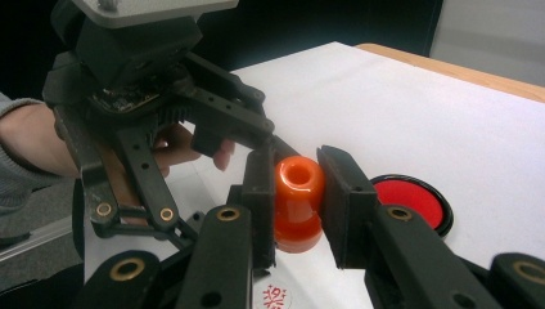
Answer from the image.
Guess how far the orange stamp at (297, 204) is from the lens.
Answer:
8.3 cm
Estimate, in the real 3D scene, the distance from the orange stamp at (297, 204) to pixel (427, 111).
Answer:
32.5 cm
distance camera pixel (232, 294)
Answer:
4.5 cm
From where this photo was taken, how far away is pixel (391, 180)?
Answer:
23.7 cm
Estimate the distance from the camera to pixel (296, 200).
Answer:
8.3 cm
